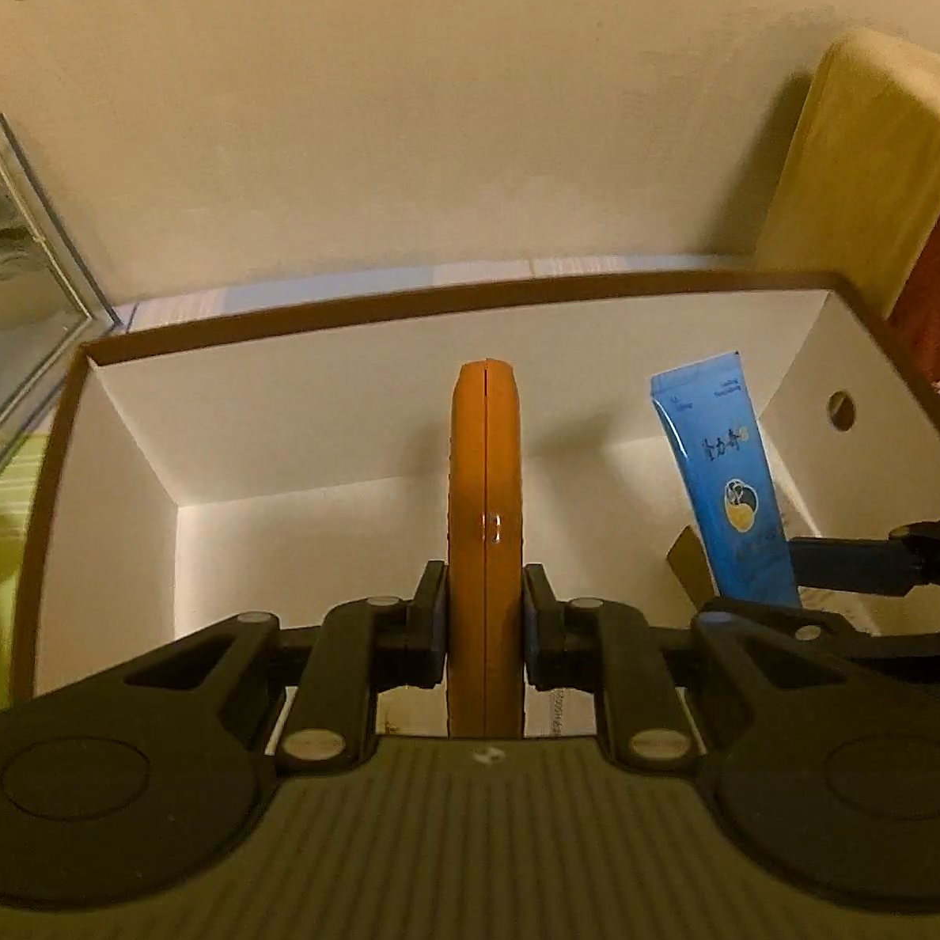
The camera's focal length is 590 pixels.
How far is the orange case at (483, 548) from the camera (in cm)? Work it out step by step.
Physical size ≈ 1.7 cm
Opposite edges: (449, 548), (521, 548)
Size in the image = 521 - 449 = 72 px
Distance from the camera = focal length · physical size / size in the image = 590 · 1.7 / 72 = 13.9 cm
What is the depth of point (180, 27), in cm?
23.9
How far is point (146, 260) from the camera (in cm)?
35.0
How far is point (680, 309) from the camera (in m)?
0.24
